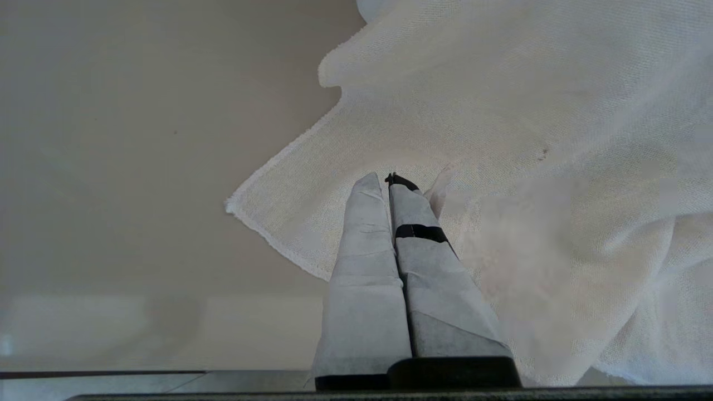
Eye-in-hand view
lens-to-white cloth at (502, 111) distance ... 16.7 centimeters.
direct distance the spot at (338, 170)–the white cloth at (502, 111) ... 8.7 centimeters.
the spot at (141, 363) depth from viewpoint ... 21.6 centimeters.
